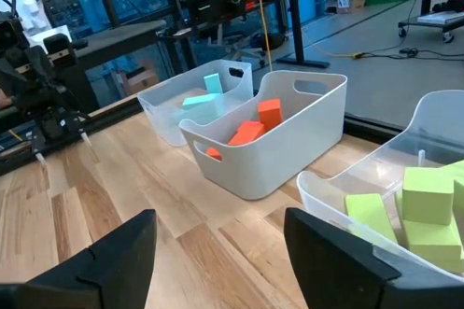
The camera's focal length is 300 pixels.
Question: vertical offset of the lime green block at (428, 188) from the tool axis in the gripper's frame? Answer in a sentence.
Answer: The up/down move of the end effector in its own frame that lines it up with the lime green block at (428, 188) is 0.03 meters down.

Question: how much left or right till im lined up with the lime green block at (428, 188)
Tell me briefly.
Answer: Roughly 0.16 meters right for the lime green block at (428, 188).

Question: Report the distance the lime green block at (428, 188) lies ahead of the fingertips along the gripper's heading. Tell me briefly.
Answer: 0.10 meters forward.

